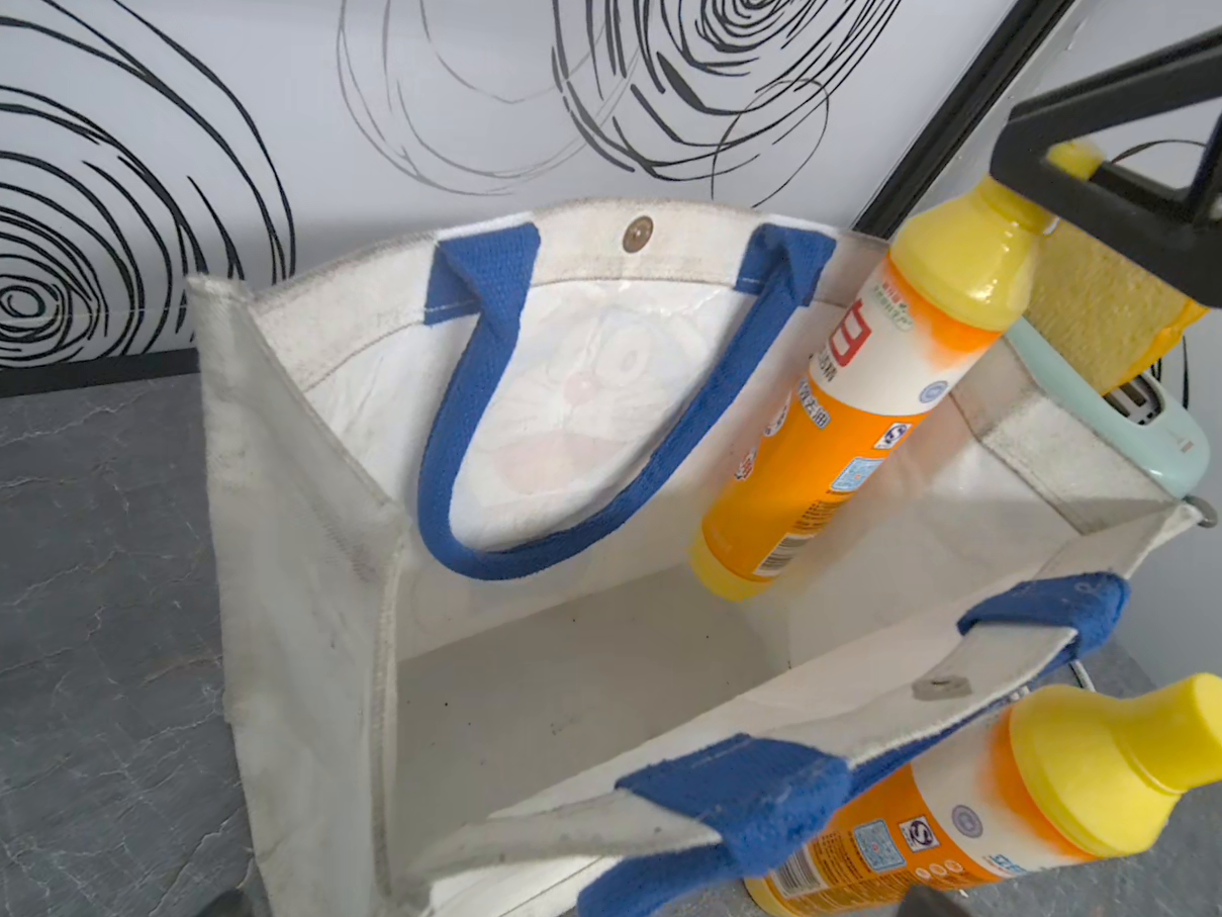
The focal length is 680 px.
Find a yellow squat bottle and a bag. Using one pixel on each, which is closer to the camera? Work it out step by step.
Yellow squat bottle: at (942, 297), depth ≈ 24.5 cm
Bag: at (518, 722), depth ≈ 37.1 cm
Depths: 24.5 < 37.1
Answer: yellow squat bottle
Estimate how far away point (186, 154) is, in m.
0.369
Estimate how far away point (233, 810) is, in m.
0.308
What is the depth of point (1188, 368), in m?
0.580
